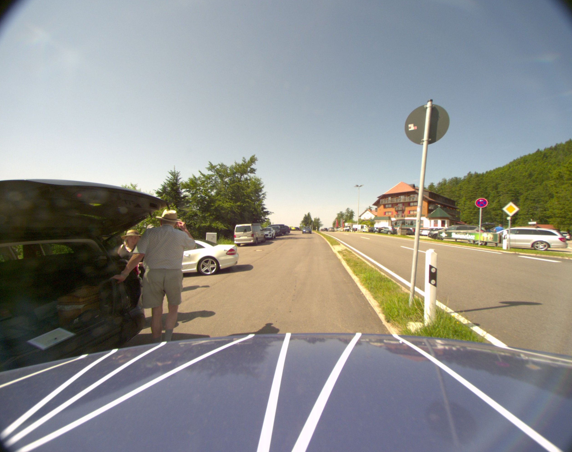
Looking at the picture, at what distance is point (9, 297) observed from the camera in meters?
1.83

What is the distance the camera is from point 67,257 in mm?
2188

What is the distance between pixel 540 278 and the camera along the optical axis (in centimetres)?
605

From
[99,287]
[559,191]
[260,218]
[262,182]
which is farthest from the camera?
[559,191]

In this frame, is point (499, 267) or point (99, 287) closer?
point (99, 287)

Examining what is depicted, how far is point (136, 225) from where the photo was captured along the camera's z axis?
7.54 ft

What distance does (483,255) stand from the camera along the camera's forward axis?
417 inches

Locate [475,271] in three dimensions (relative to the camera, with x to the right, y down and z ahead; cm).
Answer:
(659, 158, 711)

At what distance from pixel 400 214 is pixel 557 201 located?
120ft

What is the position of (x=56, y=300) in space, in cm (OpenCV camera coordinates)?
(-266, 86, 243)

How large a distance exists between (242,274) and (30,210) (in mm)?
6717

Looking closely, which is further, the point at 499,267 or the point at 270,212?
the point at 270,212

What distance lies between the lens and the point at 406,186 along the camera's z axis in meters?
76.0

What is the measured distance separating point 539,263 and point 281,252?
11.8 meters

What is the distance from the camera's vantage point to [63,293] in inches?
104

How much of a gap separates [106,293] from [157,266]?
59cm

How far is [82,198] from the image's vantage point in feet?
49.4

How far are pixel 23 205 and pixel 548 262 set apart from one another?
48.4 ft

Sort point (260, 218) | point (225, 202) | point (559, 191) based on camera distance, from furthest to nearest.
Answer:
point (559, 191) > point (260, 218) > point (225, 202)

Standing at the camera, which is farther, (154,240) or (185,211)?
(185,211)

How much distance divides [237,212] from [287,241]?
6634 millimetres

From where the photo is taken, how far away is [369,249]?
13.7 metres

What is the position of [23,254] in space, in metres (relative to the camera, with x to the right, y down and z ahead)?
(-2.31, 0.25, 1.85)
